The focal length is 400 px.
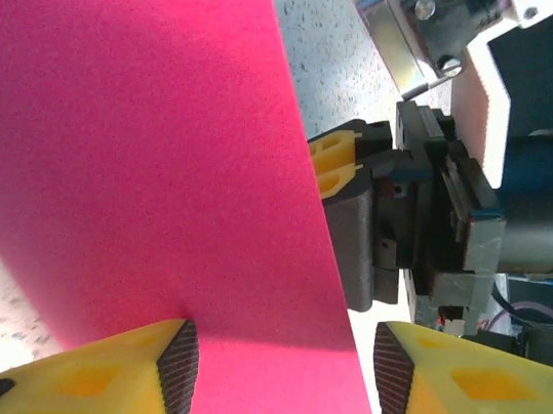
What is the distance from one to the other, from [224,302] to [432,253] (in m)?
0.08

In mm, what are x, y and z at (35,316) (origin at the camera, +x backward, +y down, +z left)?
(-128, 35, 77)

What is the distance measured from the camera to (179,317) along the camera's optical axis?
98 mm

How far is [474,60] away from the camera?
0.12 metres

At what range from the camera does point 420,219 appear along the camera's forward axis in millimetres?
143

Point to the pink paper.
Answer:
(136, 142)

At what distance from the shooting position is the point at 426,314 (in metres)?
0.15

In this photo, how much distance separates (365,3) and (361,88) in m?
0.17

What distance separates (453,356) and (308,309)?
0.108 ft

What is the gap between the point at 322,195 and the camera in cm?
14.8

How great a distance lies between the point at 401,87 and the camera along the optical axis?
12.6 centimetres

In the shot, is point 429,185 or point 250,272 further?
point 429,185

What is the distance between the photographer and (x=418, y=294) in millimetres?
149

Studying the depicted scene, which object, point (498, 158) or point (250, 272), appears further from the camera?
point (498, 158)

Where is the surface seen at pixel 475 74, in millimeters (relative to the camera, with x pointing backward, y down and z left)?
(-121, -41, -62)

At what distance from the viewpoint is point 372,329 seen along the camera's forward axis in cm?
31.1

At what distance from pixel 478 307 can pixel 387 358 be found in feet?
0.22

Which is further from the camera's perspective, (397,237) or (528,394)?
(397,237)
